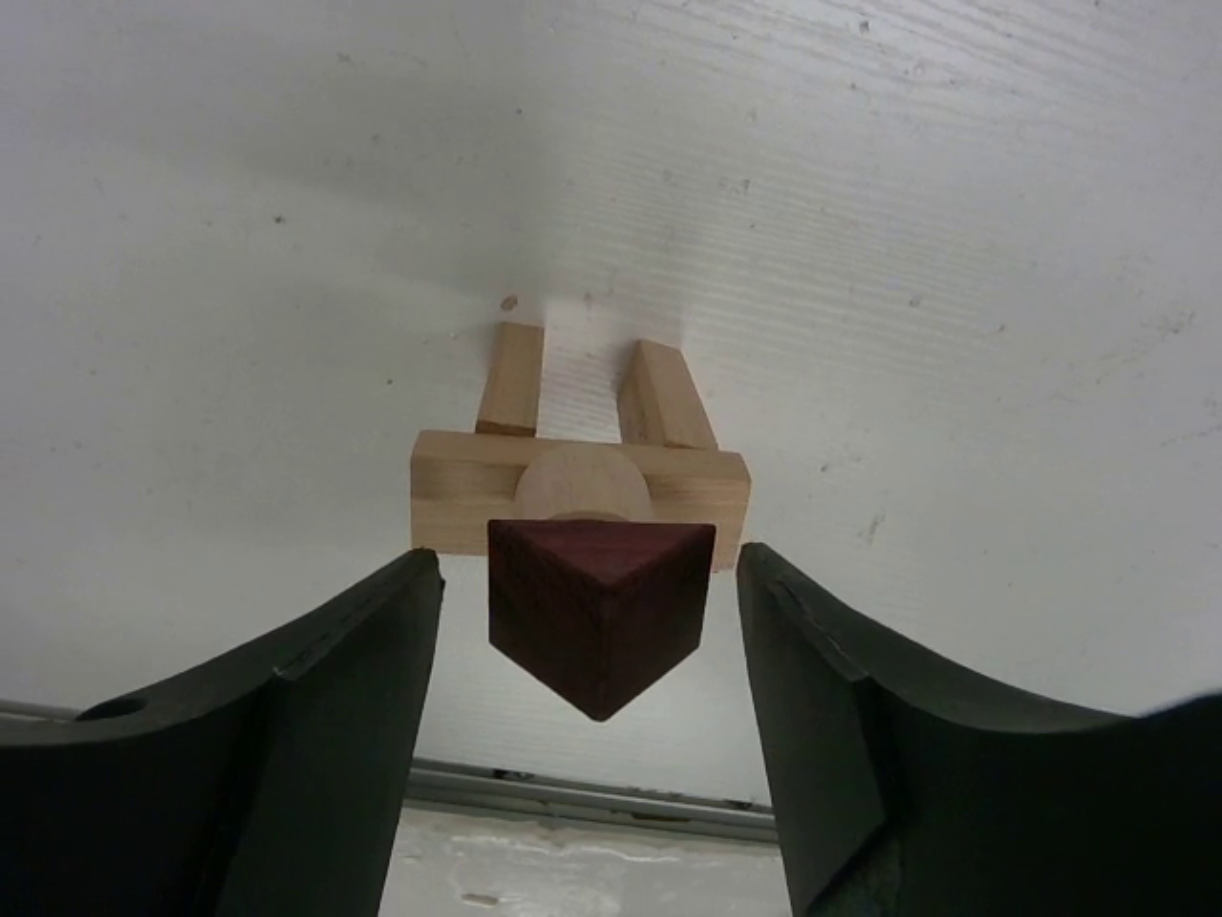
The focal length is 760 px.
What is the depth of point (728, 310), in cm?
23.9
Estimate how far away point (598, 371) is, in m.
0.247
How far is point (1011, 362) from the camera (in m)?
0.253
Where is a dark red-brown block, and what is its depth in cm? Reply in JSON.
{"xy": [596, 602], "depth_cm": 12.1}
